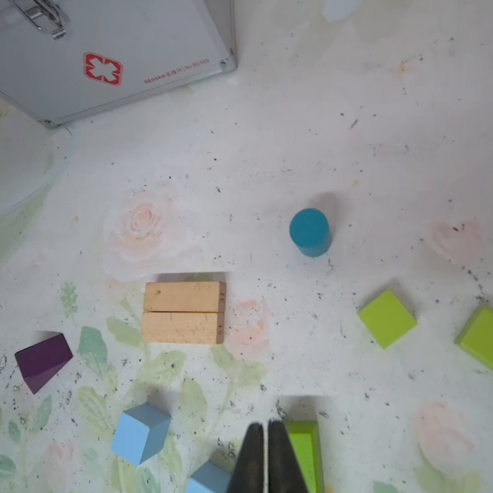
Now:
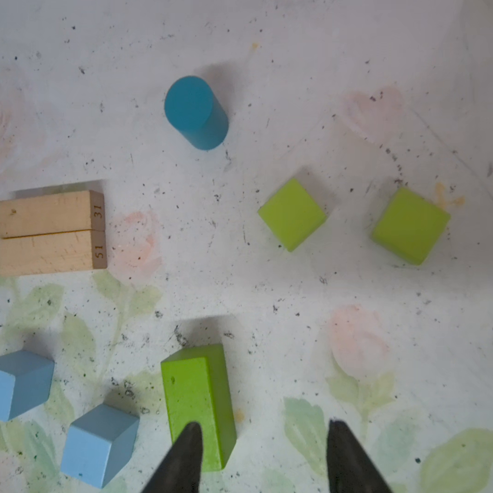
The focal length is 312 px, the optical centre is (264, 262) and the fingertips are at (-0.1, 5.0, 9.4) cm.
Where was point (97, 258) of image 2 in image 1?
[219, 335]
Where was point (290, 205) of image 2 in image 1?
[385, 311]
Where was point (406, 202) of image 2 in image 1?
[489, 318]
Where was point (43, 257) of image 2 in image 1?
[177, 330]
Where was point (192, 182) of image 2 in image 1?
[299, 281]
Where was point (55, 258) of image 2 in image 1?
[187, 331]
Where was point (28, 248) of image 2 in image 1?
[166, 322]
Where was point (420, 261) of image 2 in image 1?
out of view
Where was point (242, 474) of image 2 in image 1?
out of view
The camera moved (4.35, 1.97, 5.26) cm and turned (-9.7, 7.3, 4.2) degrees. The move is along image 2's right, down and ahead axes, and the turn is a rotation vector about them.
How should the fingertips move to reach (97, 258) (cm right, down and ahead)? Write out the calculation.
In image 1: (219, 335)
Lens distortion: small
Without the rotation = (219, 335) rotated by (9.7, -7.3, -4.2) degrees = (183, 287)
Disparity in x = 183 - 97 = 86 px
Pixels from centre = 183 - 264 = -81 px
Depth = (focal length · move right - pixels from centre · move ahead) / disparity = (312 · 4.35 - (-81) · 5.26) / 86 = (1357.2 - (-426.06)) / 86 = 1783.26 / 86 = 20.7 cm
Right of the camera = (x - centre x) · depth / focal length = (97 - 264) · 20.7 / 312 = -11.1 cm
Down from the camera = (y - centre y) · depth / focal length = (258 - 262) · 20.7 / 312 = -0.3 cm
Offset = (right, down, depth) - fingertips = (-11.1, -0.3, 20.7) - (-0.1, 5.0, 9.4) = (-11.0, -5.3, 11.3) cm
Would closing now pinch that exact spot? no
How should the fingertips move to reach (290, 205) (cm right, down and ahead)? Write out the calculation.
In image 1: (385, 311)
Lens distortion: small
Without the rotation = (385, 311) rotated by (9.7, -7.3, -4.2) degrees = (341, 250)
Disparity in x = 341 - 290 = 51 px
Pixels from centre = 341 - 264 = 77 px
Depth = (focal length · move right - pixels from centre · move ahead) / disparity = (312 · 4.35 - 77 · 5.26) / 51 = (1357.2 - 405.02) / 51 = 952.18 / 51 = 18.7 cm
Right of the camera ≈ 1.6 cm
Down from the camera ≈ -3.2 cm
Offset = (right, down, depth) - fingertips = (1.6, -3.2, 18.7) - (-0.1, 5.0, 9.4) = (1.7, -8.2, 9.3) cm
Would closing now pinch that exact spot? no
